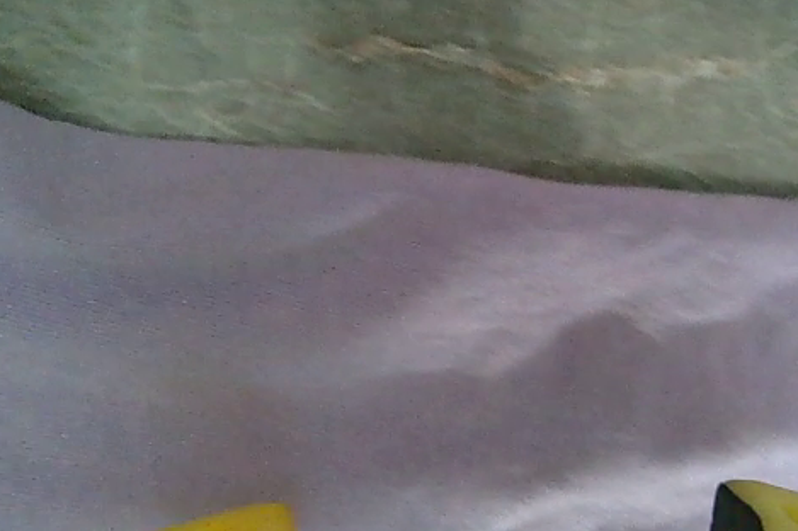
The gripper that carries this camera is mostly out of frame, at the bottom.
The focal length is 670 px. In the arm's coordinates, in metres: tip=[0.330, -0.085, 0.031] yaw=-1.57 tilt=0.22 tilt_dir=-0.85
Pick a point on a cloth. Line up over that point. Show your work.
Cloth: at (499, 380)
Spot straight below the gripper: (484, 444)
Offset right in the picture ≈ 0.003 m
Offset up in the picture ≈ 0.012 m
Picture right, in the arm's axes = (cos(yaw), sin(yaw)) = (cos(-1.57), sin(-1.57)) = (0.001, -1.000)
Picture up, in the arm's axes = (-sin(yaw), cos(yaw)) = (1.000, 0.001)
Move = offset right · picture right + offset up · picture up = 0.003 · (0.001, -1.000) + 0.012 · (1.000, 0.001) = (0.012, -0.003) m
Goal = tip + move = (0.330, -0.085) + (0.012, -0.003) = (0.342, -0.088) m
Length of the move = √(0.012² + (-0.003)²) = 0.012 m
Lined up before moving (within 0.02 m)? 0.012 < 0.02, so yes
